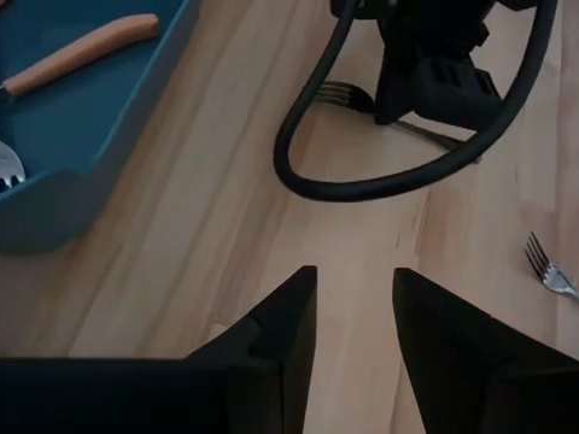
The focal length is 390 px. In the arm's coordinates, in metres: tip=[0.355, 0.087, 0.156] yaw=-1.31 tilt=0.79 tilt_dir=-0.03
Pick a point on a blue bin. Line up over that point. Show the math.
Blue bin: pixel (71, 127)
Spot straight below the gripper: (275, 345)
Error right in the image ~ -0.145 m
Error up in the image ~ 0.133 m
Image right, in the arm's axes = (cos(yaw), sin(yaw)) = (cos(-1.31), sin(-1.31)) = (0.258, -0.966)
Image up, in the arm's axes = (-sin(yaw), cos(yaw)) = (0.966, 0.258)
Move = error right * image right + error up * image up = -0.145 * (0.258, -0.966) + 0.133 * (0.966, 0.258) = (0.091, 0.174) m
Goal = tip + move = (0.355, 0.087) + (0.091, 0.174) = (0.446, 0.261) m
Length of the move = sqrt(0.091**2 + 0.174**2) = 0.196 m
Already lined up (within 0.02 m)? 0.196 >= 0.02, so no
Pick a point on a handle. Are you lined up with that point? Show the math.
Handle: pixel (135, 28)
Spot straight below the gripper: (275, 345)
Error right in the image ~ -0.116 m
Error up in the image ~ 0.211 m
Image right, in the arm's axes = (cos(yaw), sin(yaw)) = (cos(-1.31), sin(-1.31)) = (0.258, -0.966)
Image up, in the arm's axes = (-sin(yaw), cos(yaw)) = (0.966, 0.258)
Move = error right * image right + error up * image up = -0.116 * (0.258, -0.966) + 0.211 * (0.966, 0.258) = (0.174, 0.166) m
Goal = tip + move = (0.355, 0.087) + (0.174, 0.166) = (0.529, 0.253) m
Length of the move = sqrt(0.174**2 + 0.166**2) = 0.240 m
Lined up (within 0.02 m)? 0.240 >= 0.02, so no
